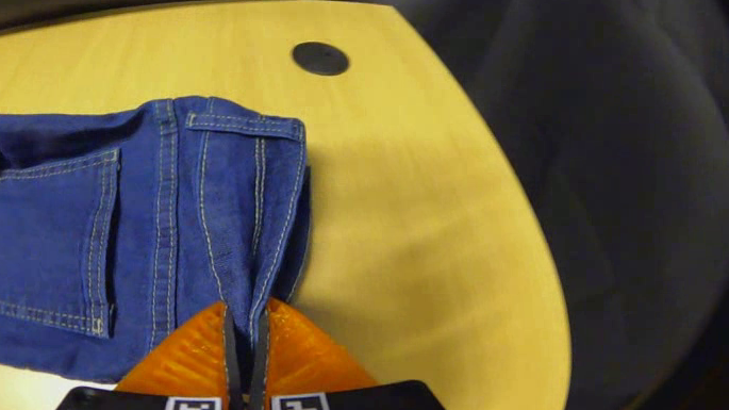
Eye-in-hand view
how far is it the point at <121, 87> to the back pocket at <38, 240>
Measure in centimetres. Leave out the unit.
19.2
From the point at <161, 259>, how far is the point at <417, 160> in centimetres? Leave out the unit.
22.0
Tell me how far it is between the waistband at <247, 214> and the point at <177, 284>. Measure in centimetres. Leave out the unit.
5.4
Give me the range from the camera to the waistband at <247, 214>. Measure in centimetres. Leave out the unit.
16.7
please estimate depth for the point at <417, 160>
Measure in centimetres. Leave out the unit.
29.6
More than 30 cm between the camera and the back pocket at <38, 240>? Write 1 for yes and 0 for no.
0
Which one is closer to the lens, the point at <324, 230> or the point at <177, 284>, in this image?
point at <177, 284>
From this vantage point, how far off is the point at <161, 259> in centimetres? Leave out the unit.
15.0
